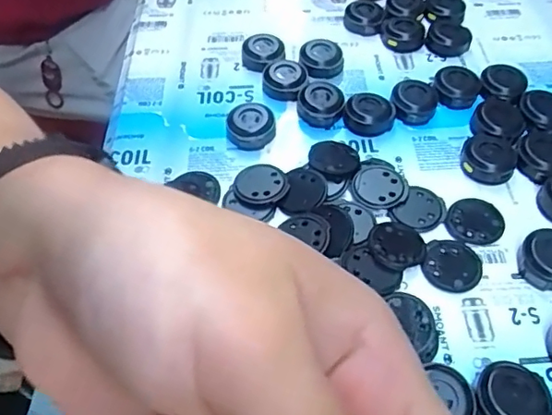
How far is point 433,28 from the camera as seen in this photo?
1.227 ft

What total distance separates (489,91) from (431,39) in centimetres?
6.3

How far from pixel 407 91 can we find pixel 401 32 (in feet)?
0.20

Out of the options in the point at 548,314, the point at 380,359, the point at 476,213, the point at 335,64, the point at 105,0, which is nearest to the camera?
the point at 380,359

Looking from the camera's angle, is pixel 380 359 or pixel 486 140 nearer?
pixel 380 359

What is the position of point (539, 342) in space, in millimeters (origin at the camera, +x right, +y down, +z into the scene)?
(122, 62, 251)

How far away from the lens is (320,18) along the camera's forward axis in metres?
0.41

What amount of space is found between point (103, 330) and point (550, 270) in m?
0.23

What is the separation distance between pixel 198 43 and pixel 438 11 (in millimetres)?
180

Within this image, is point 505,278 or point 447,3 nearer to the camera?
point 505,278

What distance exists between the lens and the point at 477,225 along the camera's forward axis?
286 mm

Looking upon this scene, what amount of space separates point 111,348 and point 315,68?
28.9 centimetres

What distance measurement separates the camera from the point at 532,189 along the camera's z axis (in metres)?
0.30

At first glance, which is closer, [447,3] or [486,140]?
[486,140]

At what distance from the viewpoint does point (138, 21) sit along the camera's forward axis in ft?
1.34

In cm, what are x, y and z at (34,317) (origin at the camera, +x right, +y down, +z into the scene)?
(-5.0, 2.3, 12.1)

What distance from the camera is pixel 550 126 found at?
1.041 feet

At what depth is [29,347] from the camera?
0.400ft

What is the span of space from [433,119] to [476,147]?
0.04 meters

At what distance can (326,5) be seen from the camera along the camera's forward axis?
0.42m

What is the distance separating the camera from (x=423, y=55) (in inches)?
14.69

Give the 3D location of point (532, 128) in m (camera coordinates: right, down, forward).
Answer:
(0.156, -0.048, 0.316)

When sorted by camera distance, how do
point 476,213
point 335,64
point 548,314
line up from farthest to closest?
point 335,64 > point 476,213 > point 548,314
